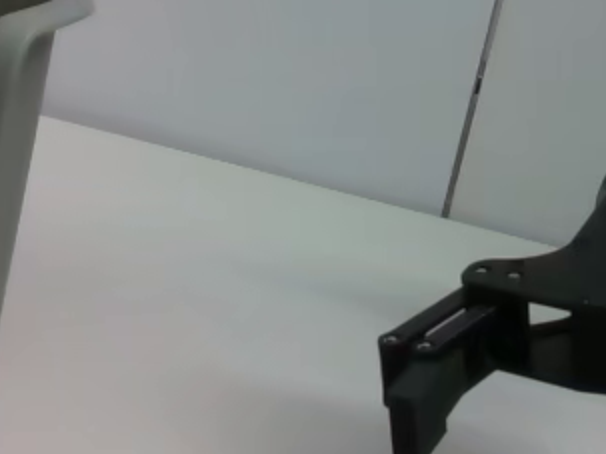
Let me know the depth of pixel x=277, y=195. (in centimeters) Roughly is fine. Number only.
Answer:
83
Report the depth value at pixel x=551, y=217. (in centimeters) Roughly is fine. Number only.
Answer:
84
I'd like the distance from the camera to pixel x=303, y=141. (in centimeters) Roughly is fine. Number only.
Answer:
87
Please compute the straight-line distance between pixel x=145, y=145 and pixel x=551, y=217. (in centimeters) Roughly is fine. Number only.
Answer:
29
